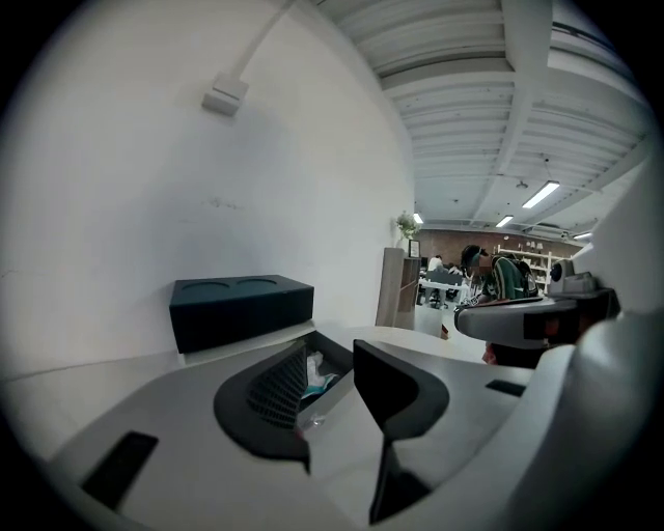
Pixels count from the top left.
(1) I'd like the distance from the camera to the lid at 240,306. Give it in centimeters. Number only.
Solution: 20.4
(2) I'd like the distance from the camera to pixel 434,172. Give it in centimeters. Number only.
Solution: 234.5
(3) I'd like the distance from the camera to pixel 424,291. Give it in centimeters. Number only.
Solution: 389.8
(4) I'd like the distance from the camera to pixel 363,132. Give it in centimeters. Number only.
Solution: 67.6
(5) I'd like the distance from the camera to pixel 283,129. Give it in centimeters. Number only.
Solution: 35.4
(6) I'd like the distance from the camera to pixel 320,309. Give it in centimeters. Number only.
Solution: 57.4
